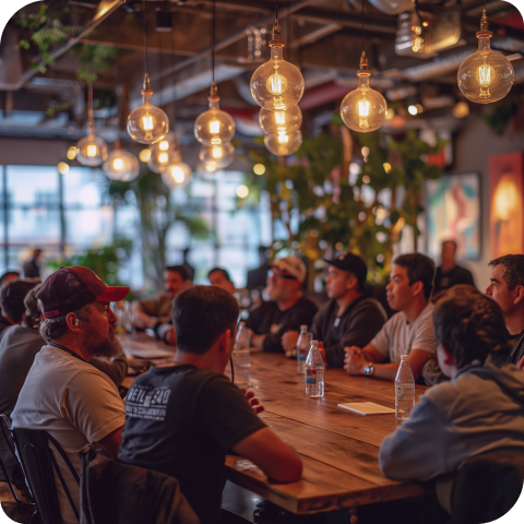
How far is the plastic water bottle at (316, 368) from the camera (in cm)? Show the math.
Edge pixels: (314, 339), (314, 397)
Physical size: about 27.3 cm
Size in pixels = 397 - 339 = 58 px
Focal length: about 640 px
Depth = focal length * physical size / size in pixels = 640 * 27.3 / 58 = 301.2 cm
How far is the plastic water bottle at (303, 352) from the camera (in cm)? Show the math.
Edge pixels: (307, 327), (297, 372)
Physical size: about 27.0 cm
Size in pixels = sqrt((307 - 297)^2 + (372 - 327)^2) = 46 px
Depth = focal length * physical size / size in pixels = 640 * 27.0 / 46 = 375.7 cm
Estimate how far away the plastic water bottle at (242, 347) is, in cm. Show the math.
Edge pixels: (241, 321), (241, 367)
Physical size: about 28.1 cm
Size in pixels = 367 - 321 = 46 px
Depth = focal length * physical size / size in pixels = 640 * 28.1 / 46 = 391.0 cm
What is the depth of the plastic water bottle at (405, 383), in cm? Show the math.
Edge pixels: (404, 354), (404, 420)
Physical size: about 26.6 cm
Size in pixels = 420 - 354 = 66 px
Depth = focal length * physical size / size in pixels = 640 * 26.6 / 66 = 257.9 cm
